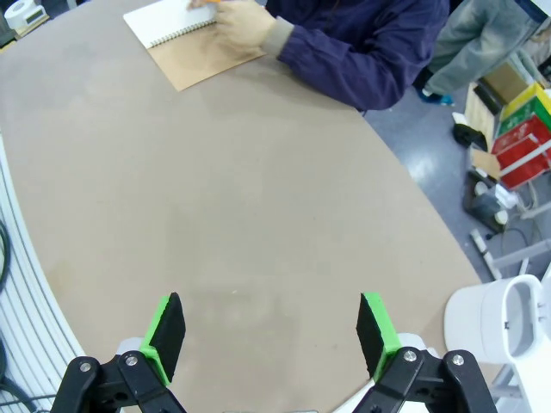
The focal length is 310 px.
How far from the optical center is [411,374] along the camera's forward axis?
0.079 m

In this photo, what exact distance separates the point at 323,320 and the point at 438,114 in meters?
1.928

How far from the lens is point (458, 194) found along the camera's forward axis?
1.661 meters

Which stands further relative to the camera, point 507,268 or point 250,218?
point 507,268

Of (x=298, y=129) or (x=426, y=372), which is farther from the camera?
(x=298, y=129)

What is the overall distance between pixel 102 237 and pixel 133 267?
0.210ft

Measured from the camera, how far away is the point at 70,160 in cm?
41.9

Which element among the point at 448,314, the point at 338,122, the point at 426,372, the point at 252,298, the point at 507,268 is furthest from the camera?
the point at 507,268

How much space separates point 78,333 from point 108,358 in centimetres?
5.5

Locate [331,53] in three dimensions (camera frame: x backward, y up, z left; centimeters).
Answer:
(-46.8, 26.6, -9.1)

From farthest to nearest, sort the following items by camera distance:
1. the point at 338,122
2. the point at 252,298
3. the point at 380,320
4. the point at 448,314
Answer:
1. the point at 338,122
2. the point at 448,314
3. the point at 252,298
4. the point at 380,320

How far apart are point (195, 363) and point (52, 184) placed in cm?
34.8

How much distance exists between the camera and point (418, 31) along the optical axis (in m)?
0.459

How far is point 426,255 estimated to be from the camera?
0.484 metres

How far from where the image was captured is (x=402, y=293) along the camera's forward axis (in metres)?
0.455

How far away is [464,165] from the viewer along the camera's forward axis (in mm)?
1745

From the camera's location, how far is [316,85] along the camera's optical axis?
20.31 inches

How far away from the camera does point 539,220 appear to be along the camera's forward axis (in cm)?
179.1

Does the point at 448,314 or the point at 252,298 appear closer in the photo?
the point at 252,298

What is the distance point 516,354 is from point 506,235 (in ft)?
5.715

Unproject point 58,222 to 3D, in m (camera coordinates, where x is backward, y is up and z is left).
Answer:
(-0.388, -0.013, 0.325)

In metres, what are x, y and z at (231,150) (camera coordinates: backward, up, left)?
(-0.475, 0.099, 0.070)

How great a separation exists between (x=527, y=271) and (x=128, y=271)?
7.667 ft
